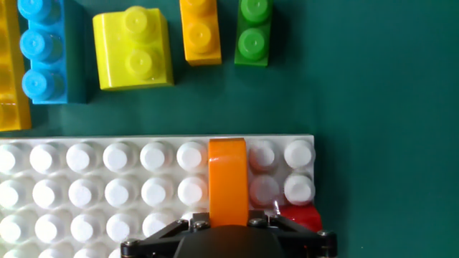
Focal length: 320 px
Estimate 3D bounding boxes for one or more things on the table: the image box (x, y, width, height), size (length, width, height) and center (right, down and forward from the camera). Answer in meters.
- yellow toy block: [93, 6, 81, 84]; [0.064, 0.062, 0.059]; [-0.084, -0.067, 0.288] m

